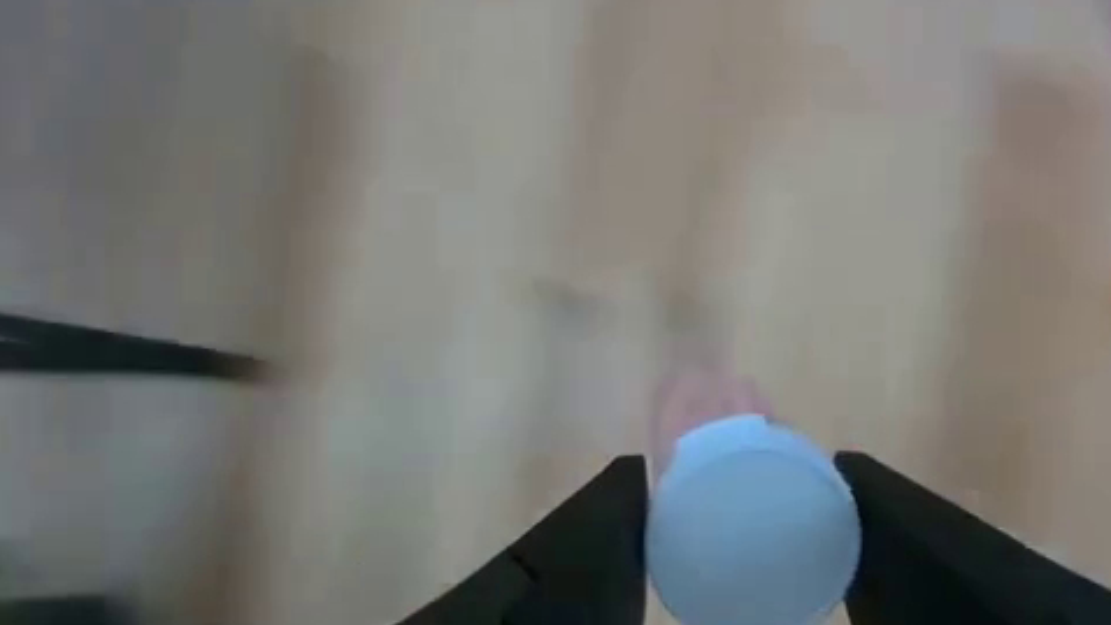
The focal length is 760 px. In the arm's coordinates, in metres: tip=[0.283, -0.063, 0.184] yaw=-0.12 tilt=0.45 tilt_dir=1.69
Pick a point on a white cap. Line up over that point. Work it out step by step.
White cap: pixel (751, 516)
Going straight down, the gripper lands at: (739, 489)
Error right in the picture: about 0.001 m
Error up in the picture: about -0.002 m
Picture right, in the arm's axes = (cos(yaw), sin(yaw)) = (cos(-0.12), sin(-0.12)) = (0.993, -0.120)
Picture up, in the arm's axes = (-sin(yaw), cos(yaw)) = (0.120, 0.993)
Move = error right * picture right + error up * picture up = 0.001 * (0.993, -0.120) + (-0.002) * (0.120, 0.993) = (0.001, -0.002) m
Target = tip + move = (0.283, -0.063) + (0.001, -0.002) = (0.284, -0.065) m
Distance to move = sqrt(0.001^2 + (-0.002)^2) = 0.002 m
Lined up already (within 0.02 m)? 0.002 < 0.02, so yes
